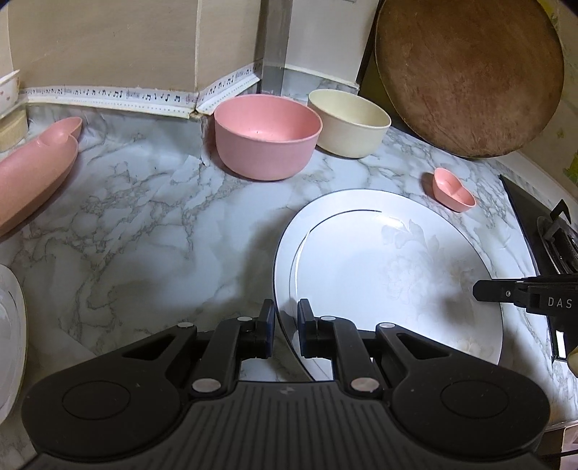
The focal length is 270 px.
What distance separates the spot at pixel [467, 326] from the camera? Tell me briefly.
Depth: 0.172 metres.
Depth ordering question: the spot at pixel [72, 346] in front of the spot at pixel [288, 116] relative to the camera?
Yep.
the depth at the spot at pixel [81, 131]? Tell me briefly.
That's 0.287 metres.
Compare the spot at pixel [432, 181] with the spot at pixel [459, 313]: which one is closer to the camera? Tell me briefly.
The spot at pixel [459, 313] is in front.
